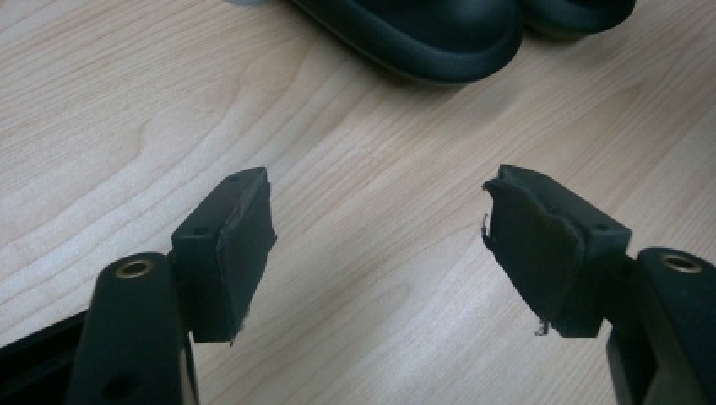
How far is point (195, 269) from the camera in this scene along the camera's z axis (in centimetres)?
7.4

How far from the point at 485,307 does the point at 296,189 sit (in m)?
0.102

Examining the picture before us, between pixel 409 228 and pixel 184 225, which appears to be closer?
pixel 184 225

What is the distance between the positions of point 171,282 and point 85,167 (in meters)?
0.126

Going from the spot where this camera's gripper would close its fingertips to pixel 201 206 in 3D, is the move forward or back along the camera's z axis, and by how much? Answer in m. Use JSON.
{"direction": "back", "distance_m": 0.023}

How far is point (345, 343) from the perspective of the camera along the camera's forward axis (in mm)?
153

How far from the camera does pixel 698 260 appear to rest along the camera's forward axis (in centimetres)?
6.8

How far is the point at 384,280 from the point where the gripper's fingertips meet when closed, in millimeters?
69

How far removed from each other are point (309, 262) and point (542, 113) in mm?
153

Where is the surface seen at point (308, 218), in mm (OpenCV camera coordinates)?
(-23, 7, 167)

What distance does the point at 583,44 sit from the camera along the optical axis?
0.225 metres

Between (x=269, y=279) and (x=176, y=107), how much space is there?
93mm

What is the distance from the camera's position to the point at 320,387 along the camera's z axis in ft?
0.482

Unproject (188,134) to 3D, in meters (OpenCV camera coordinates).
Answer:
(-0.079, -0.032, 0.169)

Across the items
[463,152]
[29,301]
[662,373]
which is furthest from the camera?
[463,152]

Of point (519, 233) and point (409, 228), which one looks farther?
point (409, 228)

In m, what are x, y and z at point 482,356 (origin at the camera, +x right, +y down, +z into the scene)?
(0.054, 0.068, 0.160)

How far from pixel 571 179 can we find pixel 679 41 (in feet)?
0.466

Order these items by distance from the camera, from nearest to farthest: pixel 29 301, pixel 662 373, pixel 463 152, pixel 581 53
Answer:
pixel 662 373, pixel 29 301, pixel 463 152, pixel 581 53

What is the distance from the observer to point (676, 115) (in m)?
0.220

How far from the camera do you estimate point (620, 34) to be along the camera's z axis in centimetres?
23.3

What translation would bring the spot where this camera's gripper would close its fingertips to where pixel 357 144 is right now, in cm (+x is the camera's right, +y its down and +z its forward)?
(-0.5, -2.4, 7.4)

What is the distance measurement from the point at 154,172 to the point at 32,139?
5.3 cm

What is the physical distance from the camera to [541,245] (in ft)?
0.277

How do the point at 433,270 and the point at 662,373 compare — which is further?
the point at 433,270

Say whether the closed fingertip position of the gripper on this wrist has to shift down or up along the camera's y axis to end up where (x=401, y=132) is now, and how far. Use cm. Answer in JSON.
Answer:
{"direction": "up", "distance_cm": 3.1}

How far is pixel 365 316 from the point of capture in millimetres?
158
